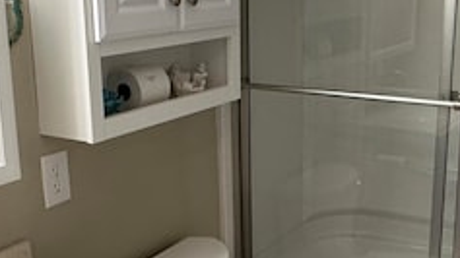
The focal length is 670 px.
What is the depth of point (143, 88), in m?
1.72
